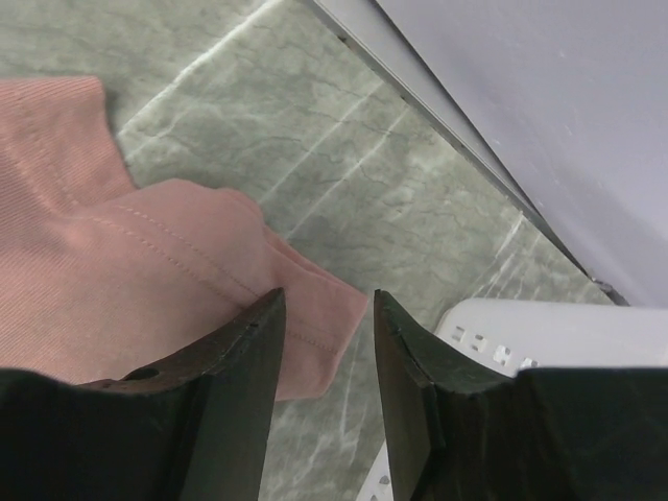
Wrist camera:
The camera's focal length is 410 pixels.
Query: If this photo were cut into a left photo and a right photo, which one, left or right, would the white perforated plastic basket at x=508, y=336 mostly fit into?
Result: right
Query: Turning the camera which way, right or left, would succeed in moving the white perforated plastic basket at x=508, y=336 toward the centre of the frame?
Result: right
